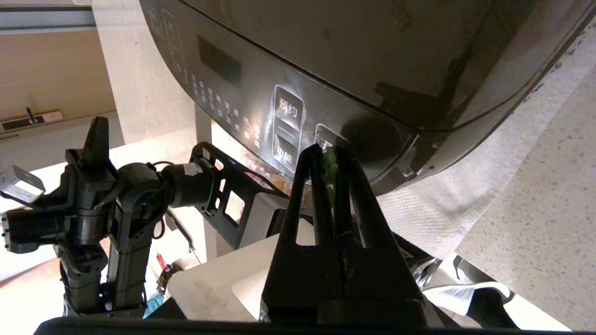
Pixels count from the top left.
(1) Could you estimate how far the button panel at x=286, y=125 is from the camera?
Solution: 146 mm
(2) what depth is the point at x=285, y=122 at
Solution: 145 mm
(3) Measure how much further back the point at x=201, y=54 is relative to the point at x=409, y=131.
Solution: 74 mm
(4) Assess if the point at x=105, y=190 is at a larger distance from the camera than the point at x=256, y=280. (yes/no)
Solution: Yes
(5) Is the point at x=430, y=233 or is the point at x=462, y=115 the farther one from the camera?
Solution: The point at x=430, y=233
